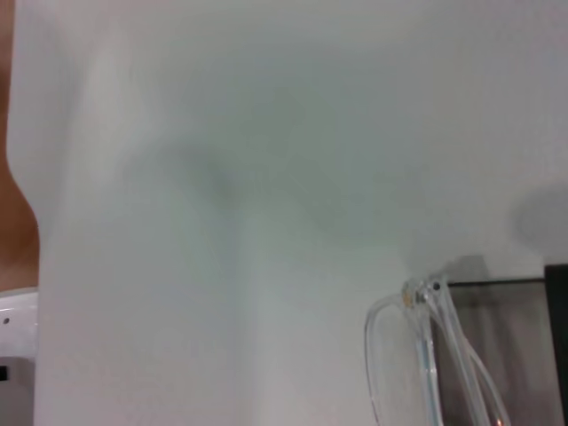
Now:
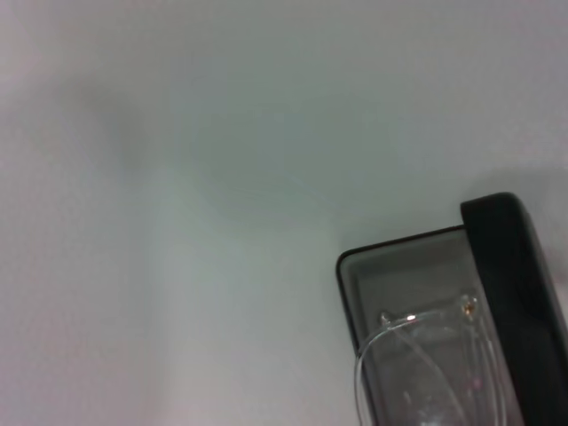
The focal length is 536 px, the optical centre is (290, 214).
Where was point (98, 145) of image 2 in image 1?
[199, 194]
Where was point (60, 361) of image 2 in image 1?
[167, 378]
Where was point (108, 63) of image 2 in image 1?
[209, 124]
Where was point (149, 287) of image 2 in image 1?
[241, 317]
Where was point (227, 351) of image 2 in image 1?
[307, 377]
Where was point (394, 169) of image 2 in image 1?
[457, 222]
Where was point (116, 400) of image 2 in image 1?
[213, 414]
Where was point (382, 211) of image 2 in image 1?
[446, 259]
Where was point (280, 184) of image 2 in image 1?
[355, 232]
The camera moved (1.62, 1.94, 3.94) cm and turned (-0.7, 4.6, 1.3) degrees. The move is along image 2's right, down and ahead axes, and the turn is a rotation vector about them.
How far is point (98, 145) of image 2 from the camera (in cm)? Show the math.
Match in image 1: (199, 194)
Lens distortion: small
Corrected for the turn = (199, 194) rotated by (0.7, -4.6, -1.3) degrees = (153, 190)
Parallax in x = 153 - 98 = 55 px
Pixels from centre = 153 - 290 = -137 px
Depth = (focal length * move right - pixels from centre * move ahead) / parallax = (536 * 1.62 - (-137) * 3.94) / 55 = (868.32 - (-539.78)) / 55 = 1408.1 / 55 = 25.6 cm
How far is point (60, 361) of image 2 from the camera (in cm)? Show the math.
Match in image 1: (167, 378)
Lens distortion: small
Corrected for the turn = (167, 378) rotated by (0.7, -4.6, -1.3) degrees = (125, 378)
Parallax in x = 125 - 60 = 65 px
Pixels from centre = 125 - 290 = -165 px
Depth = (focal length * move right - pixels from centre * move ahead) / parallax = (536 * 1.62 - (-165) * 3.94) / 65 = (868.32 - (-650.1)) / 65 = 1518.42 / 65 = 23.4 cm
